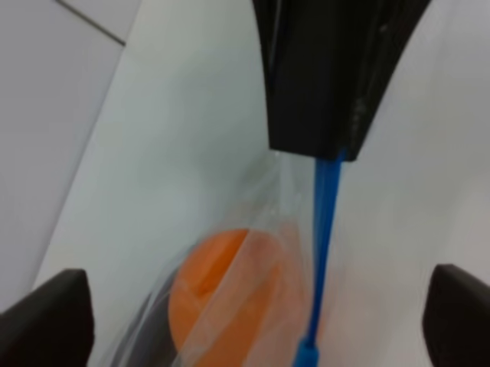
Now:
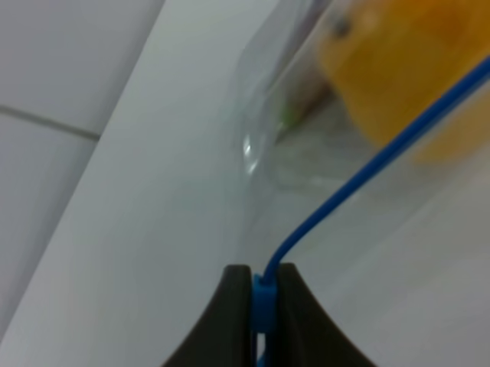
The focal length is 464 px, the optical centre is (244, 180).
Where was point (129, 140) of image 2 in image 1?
out of view
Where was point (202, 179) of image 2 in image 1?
out of view
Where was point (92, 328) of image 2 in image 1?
out of view
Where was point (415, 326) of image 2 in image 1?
out of view
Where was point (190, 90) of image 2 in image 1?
out of view
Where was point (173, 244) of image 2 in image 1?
out of view
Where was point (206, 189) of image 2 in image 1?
out of view
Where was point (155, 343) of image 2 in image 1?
out of view
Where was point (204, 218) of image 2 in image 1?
out of view
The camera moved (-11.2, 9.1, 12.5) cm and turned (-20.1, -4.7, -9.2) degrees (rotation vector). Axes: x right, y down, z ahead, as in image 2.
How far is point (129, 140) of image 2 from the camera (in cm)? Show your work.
In image 1: out of view, so can't triangulate
Depth by eye ≈ 36.7 cm
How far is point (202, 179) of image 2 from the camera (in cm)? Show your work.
In image 1: out of view, so can't triangulate
Depth by eye ≈ 30.4 cm
